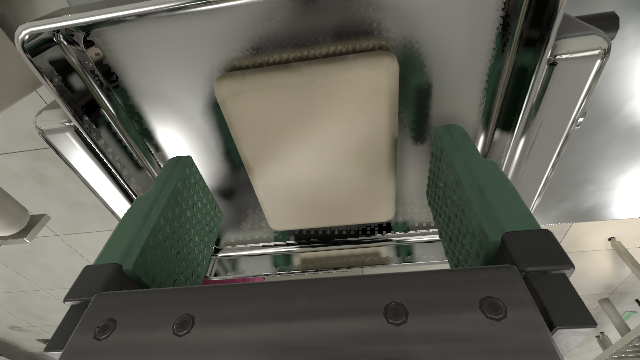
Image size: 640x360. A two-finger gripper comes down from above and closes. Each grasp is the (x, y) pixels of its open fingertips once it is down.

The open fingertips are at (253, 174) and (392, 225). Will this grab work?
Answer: No

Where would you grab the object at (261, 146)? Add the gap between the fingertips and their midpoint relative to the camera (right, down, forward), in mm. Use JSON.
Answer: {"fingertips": [[226, 163], [419, 141]], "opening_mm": 90, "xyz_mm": [0, -12, 141]}

